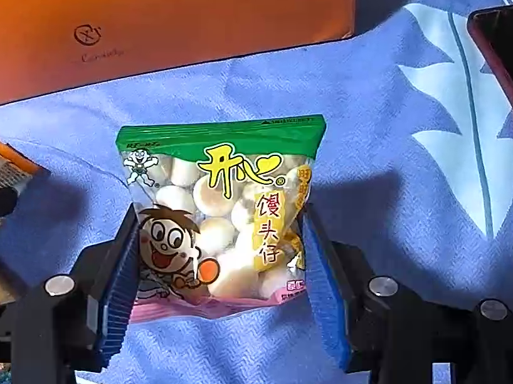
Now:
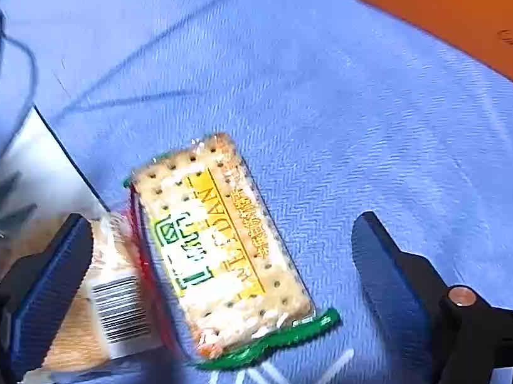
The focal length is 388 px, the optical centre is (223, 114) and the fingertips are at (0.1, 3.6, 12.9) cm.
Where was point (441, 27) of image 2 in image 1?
[58, 83]
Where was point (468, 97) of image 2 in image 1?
[93, 114]
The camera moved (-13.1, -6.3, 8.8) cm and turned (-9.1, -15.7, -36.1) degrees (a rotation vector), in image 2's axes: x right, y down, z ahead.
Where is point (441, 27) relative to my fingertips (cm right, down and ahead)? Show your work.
Same point in image 1: (58, 83)
Lens distortion: too large to triangulate
Estimated depth ≈ 20.2 cm
Right of the camera ≈ 13.1 cm
Down from the camera ≈ -5.2 cm
From the fingertips = (right, down, depth) - fingertips = (13.1, -5.2, 20.2) - (0.1, 3.6, 12.9) = (13.0, -8.8, 7.3) cm
Between the fingers? no
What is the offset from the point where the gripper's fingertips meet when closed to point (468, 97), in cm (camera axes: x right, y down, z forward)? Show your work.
Same point in image 1: (93, 114)
Lens distortion: too large to triangulate
Estimated depth ≈ 19.0 cm
Right of the camera ≈ 14.1 cm
Down from the camera ≈ -1.0 cm
From the fingertips = (right, down, depth) - fingertips = (14.1, -1.0, 19.0) - (0.1, 3.6, 12.9) = (14.0, -4.6, 6.1) cm
Between the fingers? no
